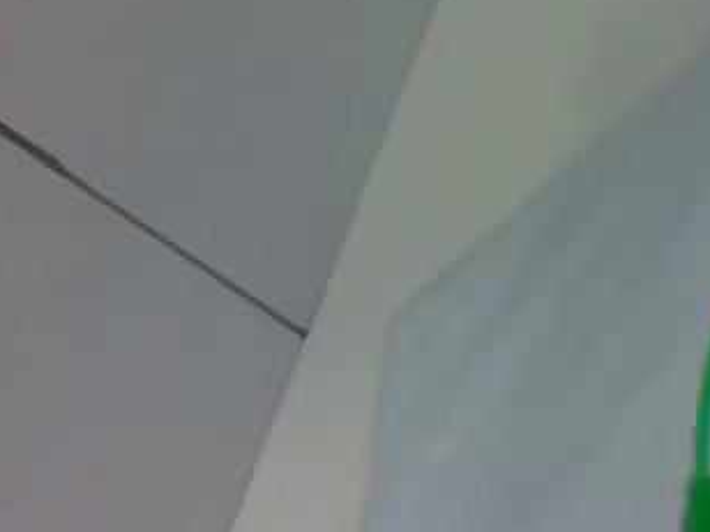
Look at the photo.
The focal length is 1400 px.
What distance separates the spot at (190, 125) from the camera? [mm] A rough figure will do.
584mm
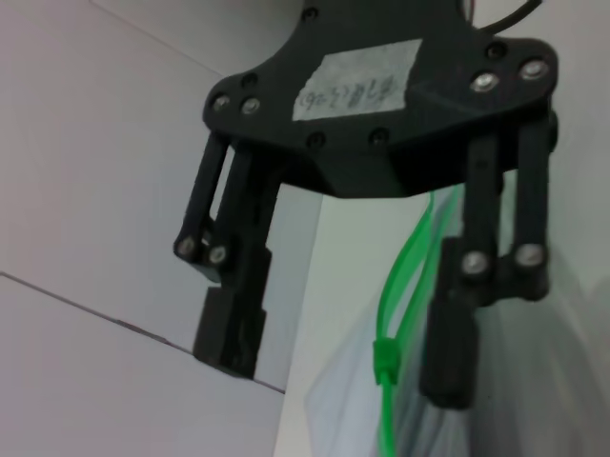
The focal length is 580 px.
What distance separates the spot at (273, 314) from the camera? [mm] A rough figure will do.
605mm
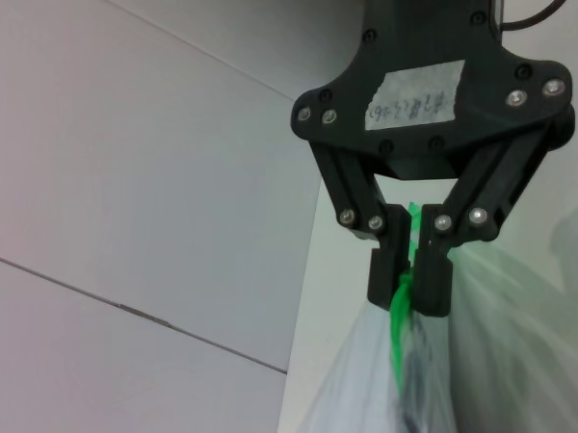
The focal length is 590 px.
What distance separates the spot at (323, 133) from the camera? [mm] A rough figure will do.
188mm
